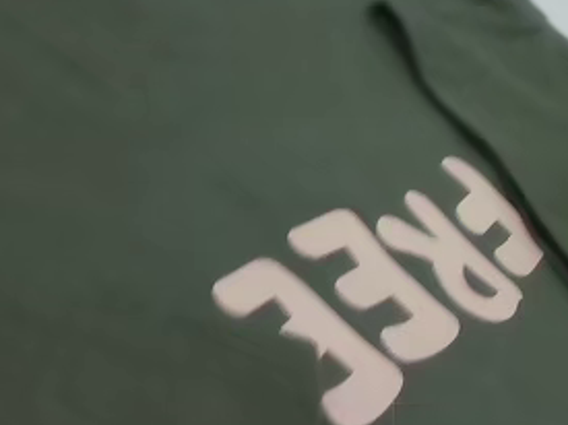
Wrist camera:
(1) What distance is the point at (395,378) from the camera at in mm?
Solution: 339 mm
(2) What's the depth to the point at (453,27) in mm?
Solution: 518 mm
(3) Does the camera see the point at (240,1) from a shorter distance than the point at (350,382)?
Solution: No
(4) Does the point at (354,97) fall at a range of less than 600 mm from the camera?
Solution: Yes
